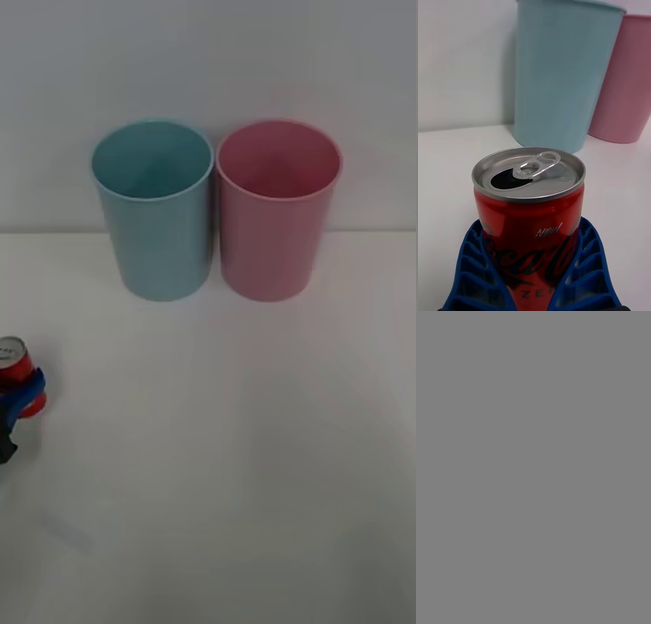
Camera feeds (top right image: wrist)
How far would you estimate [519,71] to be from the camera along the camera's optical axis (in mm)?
300

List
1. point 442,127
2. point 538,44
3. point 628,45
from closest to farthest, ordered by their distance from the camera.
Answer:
1. point 538,44
2. point 628,45
3. point 442,127

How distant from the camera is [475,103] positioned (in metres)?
0.386

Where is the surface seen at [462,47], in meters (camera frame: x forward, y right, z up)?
(0.327, -0.124, 0.188)

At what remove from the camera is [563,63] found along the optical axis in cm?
25.9

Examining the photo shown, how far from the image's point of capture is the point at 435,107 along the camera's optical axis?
0.362 metres

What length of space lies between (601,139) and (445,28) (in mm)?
354

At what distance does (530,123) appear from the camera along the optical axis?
0.324 meters

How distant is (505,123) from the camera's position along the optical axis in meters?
0.436

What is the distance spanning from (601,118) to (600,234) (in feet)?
0.828

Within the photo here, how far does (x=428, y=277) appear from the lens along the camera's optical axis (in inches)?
6.37

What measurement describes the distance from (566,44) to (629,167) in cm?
22.9

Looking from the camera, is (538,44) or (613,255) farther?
(538,44)

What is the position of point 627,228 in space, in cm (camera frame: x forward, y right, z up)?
(22.3, 11.0, -8.6)

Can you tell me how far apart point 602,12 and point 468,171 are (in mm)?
275

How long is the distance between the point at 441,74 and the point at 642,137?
449mm

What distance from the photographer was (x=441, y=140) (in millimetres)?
358

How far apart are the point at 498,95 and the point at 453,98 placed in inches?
3.42

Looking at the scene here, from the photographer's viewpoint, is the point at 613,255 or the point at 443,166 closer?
the point at 613,255

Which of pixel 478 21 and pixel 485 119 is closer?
pixel 478 21

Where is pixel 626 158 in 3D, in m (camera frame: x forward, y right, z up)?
(0.365, 0.178, -0.004)

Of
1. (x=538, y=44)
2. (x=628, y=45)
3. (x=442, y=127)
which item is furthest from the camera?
(x=442, y=127)

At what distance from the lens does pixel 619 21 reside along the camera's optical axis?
0.250 metres
